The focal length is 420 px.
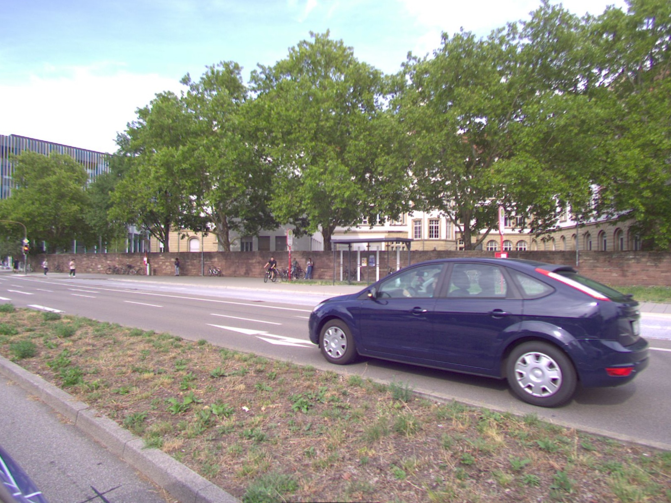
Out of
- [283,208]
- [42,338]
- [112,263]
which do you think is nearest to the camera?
[42,338]

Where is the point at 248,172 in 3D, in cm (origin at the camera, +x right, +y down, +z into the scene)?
(-610, -540, 2921)

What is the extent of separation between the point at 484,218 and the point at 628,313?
31.6 m

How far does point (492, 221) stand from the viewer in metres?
33.0

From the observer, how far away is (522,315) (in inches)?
166

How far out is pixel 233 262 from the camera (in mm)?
36394

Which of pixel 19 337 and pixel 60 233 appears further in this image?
pixel 60 233

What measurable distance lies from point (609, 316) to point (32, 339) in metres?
8.53

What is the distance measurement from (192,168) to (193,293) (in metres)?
9.85

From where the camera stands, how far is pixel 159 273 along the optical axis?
133ft

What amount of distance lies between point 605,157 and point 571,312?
79.1 ft

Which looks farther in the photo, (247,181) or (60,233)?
(60,233)

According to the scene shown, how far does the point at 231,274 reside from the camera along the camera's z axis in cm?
3648

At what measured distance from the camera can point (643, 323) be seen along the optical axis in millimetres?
3633

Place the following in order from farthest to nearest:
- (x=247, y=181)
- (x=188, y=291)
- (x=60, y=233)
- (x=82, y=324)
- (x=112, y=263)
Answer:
(x=60, y=233) → (x=112, y=263) → (x=247, y=181) → (x=188, y=291) → (x=82, y=324)

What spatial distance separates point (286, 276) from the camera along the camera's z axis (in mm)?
28372

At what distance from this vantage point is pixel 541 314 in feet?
13.5

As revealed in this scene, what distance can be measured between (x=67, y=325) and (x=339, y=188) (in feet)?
59.5

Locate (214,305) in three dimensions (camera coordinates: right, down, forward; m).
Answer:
(-4.60, 2.01, 15.84)

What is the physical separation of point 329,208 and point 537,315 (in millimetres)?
24760

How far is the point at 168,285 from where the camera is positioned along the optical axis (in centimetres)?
2967

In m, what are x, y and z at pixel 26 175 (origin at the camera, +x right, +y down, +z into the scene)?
(-40.64, -9.77, 54.40)

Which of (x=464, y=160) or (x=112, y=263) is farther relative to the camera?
(x=112, y=263)
